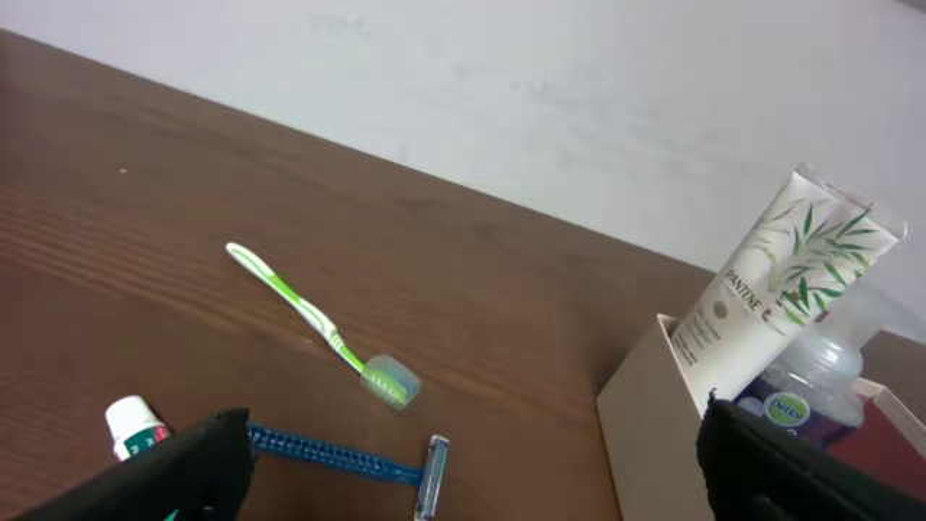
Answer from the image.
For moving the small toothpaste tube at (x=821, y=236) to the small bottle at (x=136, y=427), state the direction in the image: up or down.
Down.

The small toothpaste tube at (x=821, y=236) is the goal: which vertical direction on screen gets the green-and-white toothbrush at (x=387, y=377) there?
Up.

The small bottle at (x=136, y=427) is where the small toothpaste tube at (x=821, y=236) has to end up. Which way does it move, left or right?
Left.

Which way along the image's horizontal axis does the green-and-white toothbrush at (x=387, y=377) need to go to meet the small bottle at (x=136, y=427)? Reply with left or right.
Left.

